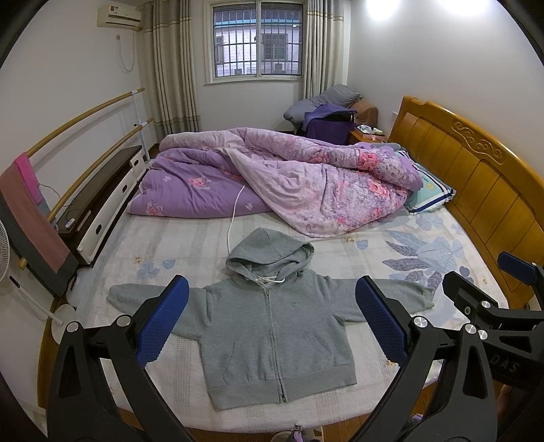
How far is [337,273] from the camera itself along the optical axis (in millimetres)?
772

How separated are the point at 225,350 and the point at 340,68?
348.4 cm

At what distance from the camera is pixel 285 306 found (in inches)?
25.91

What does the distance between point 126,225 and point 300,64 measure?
3.244 metres

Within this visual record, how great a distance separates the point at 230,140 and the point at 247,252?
0.931 m

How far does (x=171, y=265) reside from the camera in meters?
0.776

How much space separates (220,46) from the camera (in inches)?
91.65

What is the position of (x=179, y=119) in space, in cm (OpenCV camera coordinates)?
(-144.4, -154.7, 275.0)

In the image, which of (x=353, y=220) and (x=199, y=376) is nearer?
(x=199, y=376)

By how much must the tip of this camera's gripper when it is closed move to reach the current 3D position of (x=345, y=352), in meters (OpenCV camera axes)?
(0.230, 0.380, 0.393)

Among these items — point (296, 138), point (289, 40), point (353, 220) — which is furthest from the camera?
point (289, 40)

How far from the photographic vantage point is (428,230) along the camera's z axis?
92.4 centimetres

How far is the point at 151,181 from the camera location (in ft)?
3.445

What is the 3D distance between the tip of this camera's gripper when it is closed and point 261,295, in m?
0.599

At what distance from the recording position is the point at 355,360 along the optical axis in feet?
1.655

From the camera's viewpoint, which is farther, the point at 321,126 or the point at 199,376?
the point at 321,126

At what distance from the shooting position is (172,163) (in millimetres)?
1178

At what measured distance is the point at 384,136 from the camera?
1.919 meters

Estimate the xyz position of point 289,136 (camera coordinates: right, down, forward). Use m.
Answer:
(0.115, -0.547, 1.296)

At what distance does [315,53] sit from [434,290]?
310.9 cm

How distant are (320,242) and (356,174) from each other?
1.385ft

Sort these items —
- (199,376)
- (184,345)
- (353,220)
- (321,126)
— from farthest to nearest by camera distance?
1. (321,126)
2. (353,220)
3. (184,345)
4. (199,376)

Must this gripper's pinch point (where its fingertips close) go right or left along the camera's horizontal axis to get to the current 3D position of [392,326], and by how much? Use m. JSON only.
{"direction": "right", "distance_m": 0.055}

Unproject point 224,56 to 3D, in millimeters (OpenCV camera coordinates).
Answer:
(-747, -2547, 2456)

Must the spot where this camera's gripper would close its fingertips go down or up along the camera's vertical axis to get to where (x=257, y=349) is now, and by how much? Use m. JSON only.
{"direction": "down", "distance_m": 0.364}

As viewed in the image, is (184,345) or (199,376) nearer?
(199,376)

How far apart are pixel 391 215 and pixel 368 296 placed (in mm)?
1114
